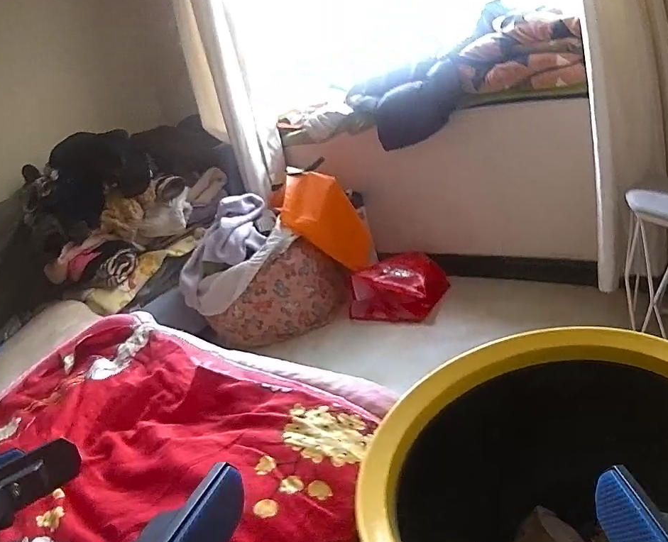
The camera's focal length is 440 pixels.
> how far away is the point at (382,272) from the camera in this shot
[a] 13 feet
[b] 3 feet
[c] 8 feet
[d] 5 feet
[d] 5 feet
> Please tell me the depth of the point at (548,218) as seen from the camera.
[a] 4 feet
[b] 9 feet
[a] 4 feet
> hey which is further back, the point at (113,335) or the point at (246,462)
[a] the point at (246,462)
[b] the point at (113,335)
[b] the point at (113,335)
